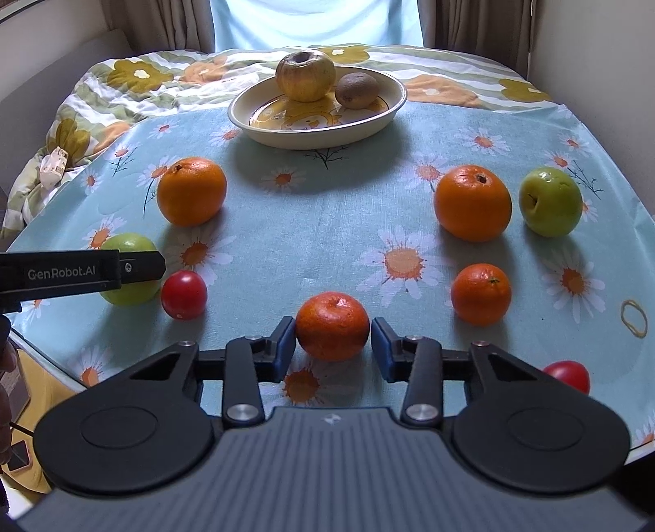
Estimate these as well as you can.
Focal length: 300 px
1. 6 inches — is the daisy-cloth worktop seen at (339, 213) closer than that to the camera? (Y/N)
N.
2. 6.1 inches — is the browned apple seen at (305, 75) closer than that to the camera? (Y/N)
N.
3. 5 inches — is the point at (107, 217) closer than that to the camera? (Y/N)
N.
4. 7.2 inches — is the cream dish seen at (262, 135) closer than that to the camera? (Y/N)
N.
